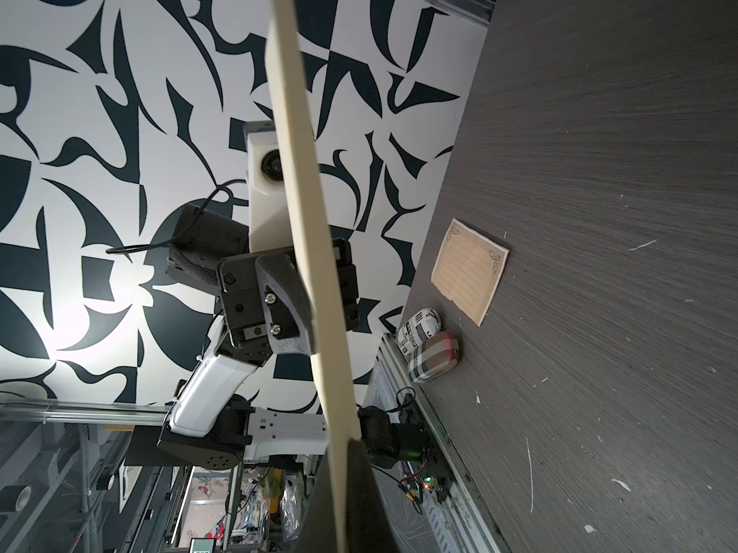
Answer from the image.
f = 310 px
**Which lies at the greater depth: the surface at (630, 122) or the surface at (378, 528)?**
The surface at (630, 122)

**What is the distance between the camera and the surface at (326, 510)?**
About 6.5cm

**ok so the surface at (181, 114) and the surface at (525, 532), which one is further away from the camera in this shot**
The surface at (181, 114)

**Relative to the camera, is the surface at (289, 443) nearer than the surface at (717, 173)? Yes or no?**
No

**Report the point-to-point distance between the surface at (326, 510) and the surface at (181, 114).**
About 72.5cm

